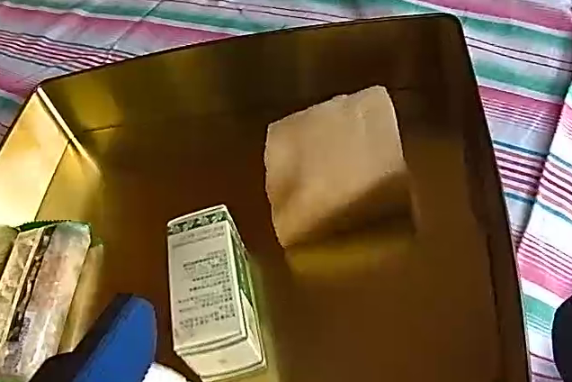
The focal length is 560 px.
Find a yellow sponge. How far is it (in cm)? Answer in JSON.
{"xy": [338, 163], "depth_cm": 25.5}
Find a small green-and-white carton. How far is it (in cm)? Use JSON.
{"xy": [212, 289], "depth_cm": 22.2}
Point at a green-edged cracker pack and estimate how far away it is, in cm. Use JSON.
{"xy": [28, 307], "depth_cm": 24.3}
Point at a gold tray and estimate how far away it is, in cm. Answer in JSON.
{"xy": [445, 324], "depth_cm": 23.0}
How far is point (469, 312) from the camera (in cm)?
23.2
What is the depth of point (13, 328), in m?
0.234
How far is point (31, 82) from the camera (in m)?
0.432
